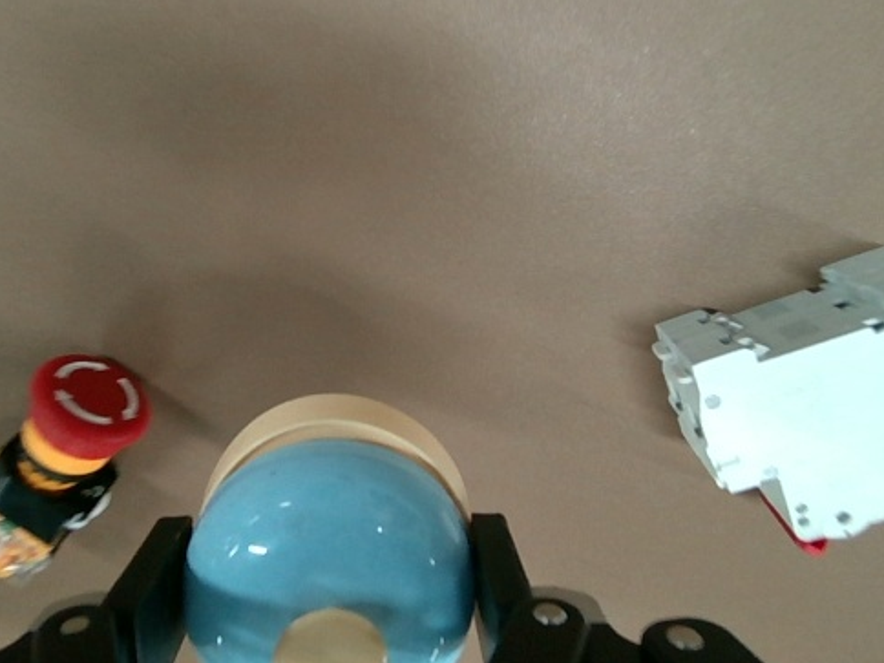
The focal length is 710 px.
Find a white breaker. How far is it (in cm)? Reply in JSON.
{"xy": [820, 395], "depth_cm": 19.1}
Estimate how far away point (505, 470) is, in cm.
24.2
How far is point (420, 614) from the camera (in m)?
0.127
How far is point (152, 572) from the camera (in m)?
0.130
